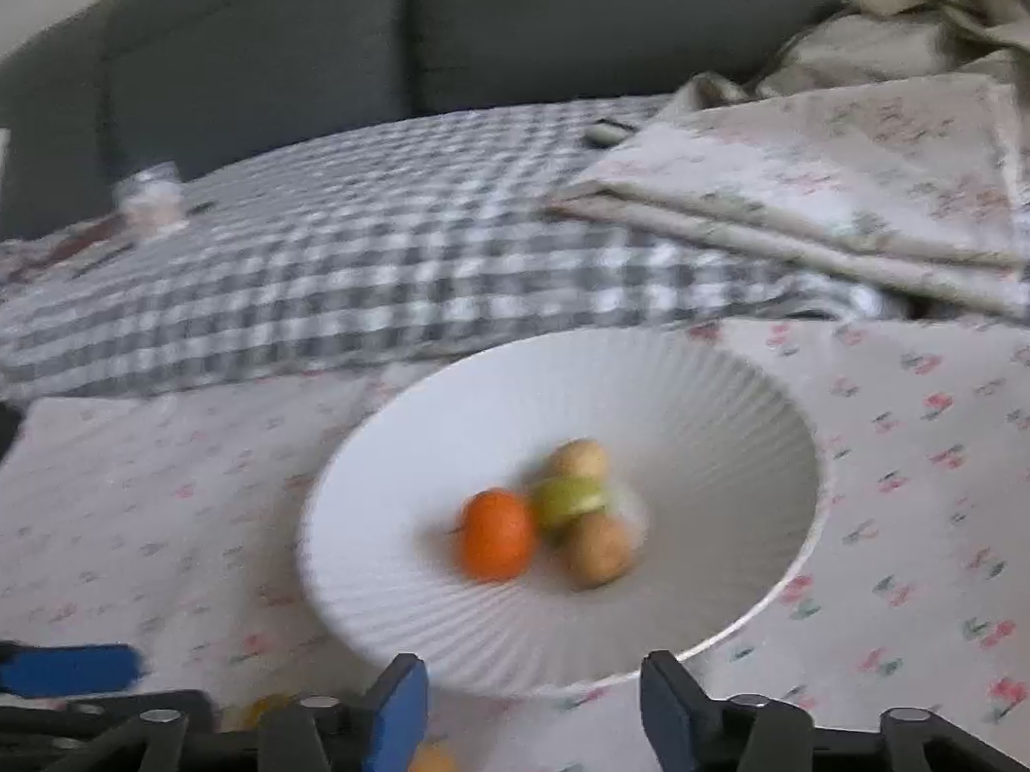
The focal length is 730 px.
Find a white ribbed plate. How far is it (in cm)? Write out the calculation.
Position in the image: (720, 460)
Endpoints: (306, 591), (811, 434)
Apparent size = sqrt((811 - 306)^2 + (591 - 434)^2) = 529 px
Physical size: about 20.7 cm
Distance from the camera = focal length * physical size / apparent size = 730 * 20.7 / 529 = 28.6 cm
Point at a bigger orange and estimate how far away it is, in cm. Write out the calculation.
Position in the image: (497, 535)
Endpoints: (497, 488), (497, 581)
Apparent size = 581 - 488 = 93 px
Physical size: about 3.6 cm
Distance from the camera = focal length * physical size / apparent size = 730 * 3.6 / 93 = 28.3 cm
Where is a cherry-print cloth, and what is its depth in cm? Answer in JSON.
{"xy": [1002, 575], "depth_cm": 23.6}
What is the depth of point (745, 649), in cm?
25.4
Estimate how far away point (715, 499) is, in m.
0.292
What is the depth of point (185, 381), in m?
0.504
